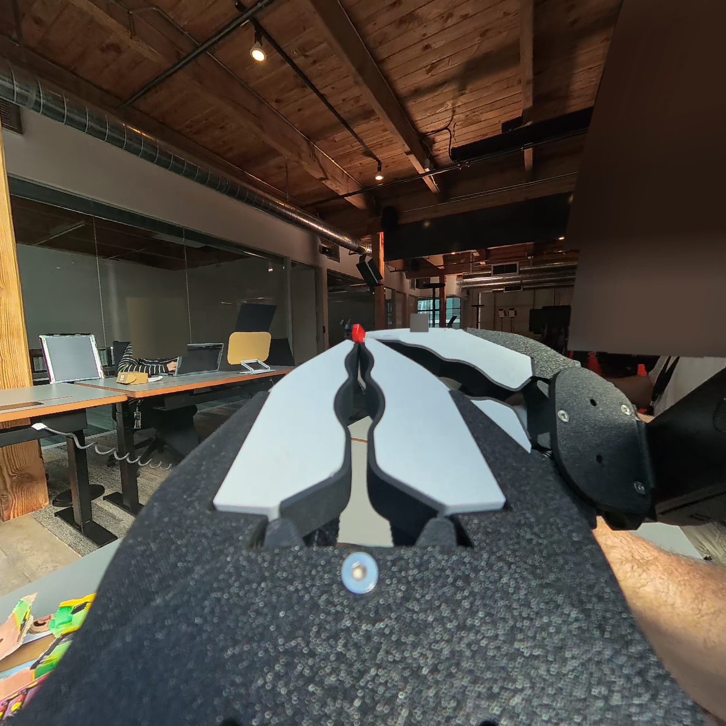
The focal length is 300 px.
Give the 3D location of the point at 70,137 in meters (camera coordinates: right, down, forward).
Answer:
(-2.770, -2.130, 2.881)

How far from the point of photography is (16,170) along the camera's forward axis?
2.599 meters

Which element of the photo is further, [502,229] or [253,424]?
[502,229]

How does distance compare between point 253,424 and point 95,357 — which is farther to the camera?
point 95,357

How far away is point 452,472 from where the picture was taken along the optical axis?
7.0 centimetres

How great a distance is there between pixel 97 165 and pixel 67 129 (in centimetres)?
30.9

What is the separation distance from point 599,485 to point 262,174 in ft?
18.113

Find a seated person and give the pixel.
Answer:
(145, 363)

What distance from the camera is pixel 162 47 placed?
7.670ft

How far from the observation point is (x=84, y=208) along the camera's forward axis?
3030 mm

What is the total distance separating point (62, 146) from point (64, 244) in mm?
895

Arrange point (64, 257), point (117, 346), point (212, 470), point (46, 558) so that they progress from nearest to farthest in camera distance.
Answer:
point (212, 470)
point (46, 558)
point (117, 346)
point (64, 257)

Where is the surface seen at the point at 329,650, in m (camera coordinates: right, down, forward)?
(-0.005, 0.039, 0.042)

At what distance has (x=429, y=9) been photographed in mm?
2296

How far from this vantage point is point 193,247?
13.116ft

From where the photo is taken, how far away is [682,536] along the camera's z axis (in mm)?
462

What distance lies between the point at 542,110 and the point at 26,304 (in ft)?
17.940

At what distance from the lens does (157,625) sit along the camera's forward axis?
44 millimetres
